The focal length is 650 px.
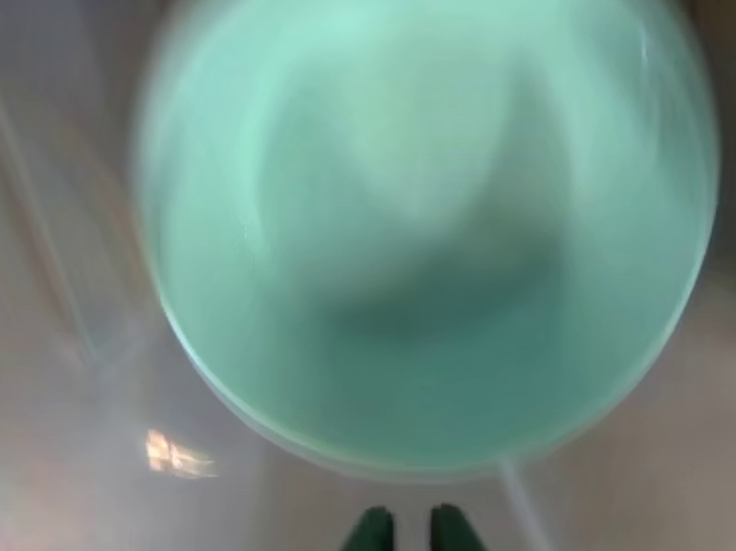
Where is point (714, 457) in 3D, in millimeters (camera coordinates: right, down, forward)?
(132, 70, 235)

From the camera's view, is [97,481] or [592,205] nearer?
[592,205]

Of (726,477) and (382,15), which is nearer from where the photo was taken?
(382,15)

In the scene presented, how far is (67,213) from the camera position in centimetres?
20.1

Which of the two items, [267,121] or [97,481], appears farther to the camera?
[97,481]

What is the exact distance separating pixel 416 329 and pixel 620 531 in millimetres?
132

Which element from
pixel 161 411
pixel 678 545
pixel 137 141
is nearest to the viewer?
pixel 137 141

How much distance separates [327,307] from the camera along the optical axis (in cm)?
19.1

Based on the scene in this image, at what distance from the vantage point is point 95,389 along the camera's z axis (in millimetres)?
221

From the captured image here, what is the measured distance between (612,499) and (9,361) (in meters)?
0.219

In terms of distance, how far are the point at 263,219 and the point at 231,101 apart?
0.032 metres

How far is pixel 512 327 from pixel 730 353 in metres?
0.091

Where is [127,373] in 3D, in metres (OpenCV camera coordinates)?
(-0.079, 0.033, 0.219)

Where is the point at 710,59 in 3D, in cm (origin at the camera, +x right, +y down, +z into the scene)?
(10.1, -6.4, 18.7)

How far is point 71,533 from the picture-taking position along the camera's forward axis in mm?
241

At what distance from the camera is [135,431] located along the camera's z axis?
22.7 centimetres

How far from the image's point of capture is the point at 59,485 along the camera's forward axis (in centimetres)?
23.4

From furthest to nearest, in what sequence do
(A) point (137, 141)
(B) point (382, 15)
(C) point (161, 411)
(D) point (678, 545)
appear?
(D) point (678, 545) → (C) point (161, 411) → (A) point (137, 141) → (B) point (382, 15)

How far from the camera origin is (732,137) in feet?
0.637

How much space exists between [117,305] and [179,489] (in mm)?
72

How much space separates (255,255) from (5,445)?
0.120 meters

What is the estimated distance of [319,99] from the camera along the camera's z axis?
0.178 m

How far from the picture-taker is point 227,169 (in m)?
0.181
